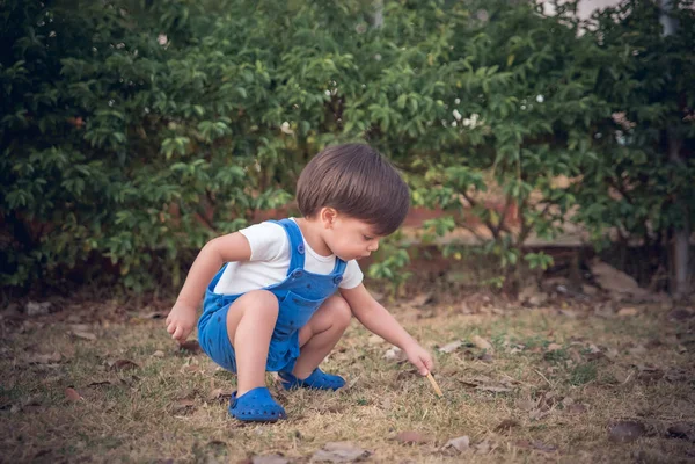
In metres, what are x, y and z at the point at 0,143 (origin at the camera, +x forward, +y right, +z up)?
(4.32, -2.00, 0.51)

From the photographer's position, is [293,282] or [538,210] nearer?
[293,282]

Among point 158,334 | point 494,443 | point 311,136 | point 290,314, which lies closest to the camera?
point 494,443

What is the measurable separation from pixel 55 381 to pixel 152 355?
0.55m

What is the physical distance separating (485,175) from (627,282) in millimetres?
1333

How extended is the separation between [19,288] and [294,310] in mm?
2759

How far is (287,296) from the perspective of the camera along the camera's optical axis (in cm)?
261

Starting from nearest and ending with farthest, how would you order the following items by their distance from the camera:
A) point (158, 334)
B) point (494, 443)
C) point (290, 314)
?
1. point (494, 443)
2. point (290, 314)
3. point (158, 334)

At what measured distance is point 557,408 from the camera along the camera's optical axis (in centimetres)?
262

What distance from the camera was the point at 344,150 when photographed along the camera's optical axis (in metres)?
2.61

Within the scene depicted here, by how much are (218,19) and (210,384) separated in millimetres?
2478

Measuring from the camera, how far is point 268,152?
4.58 meters

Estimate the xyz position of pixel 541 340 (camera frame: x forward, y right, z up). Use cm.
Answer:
(379, 98, -55)

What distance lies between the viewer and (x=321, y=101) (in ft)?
14.6

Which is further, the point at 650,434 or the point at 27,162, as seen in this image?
the point at 27,162

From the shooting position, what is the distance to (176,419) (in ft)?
7.97

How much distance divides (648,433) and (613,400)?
0.35 meters

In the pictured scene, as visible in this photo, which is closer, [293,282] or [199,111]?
[293,282]

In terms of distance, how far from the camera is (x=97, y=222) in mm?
4438

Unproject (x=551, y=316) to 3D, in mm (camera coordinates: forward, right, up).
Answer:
(4590, 1253, -515)

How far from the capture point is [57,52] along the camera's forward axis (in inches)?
168

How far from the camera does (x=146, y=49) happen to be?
442 cm

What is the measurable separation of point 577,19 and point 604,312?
187cm
